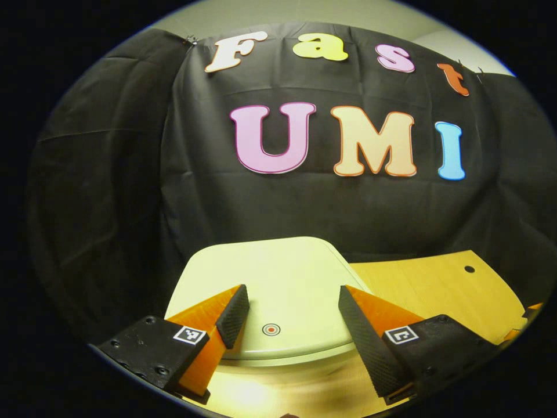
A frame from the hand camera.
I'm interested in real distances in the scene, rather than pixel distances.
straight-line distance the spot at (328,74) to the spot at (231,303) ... 771 millimeters
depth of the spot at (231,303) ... 112 millimeters
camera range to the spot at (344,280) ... 166 millimeters
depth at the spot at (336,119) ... 537 millimeters
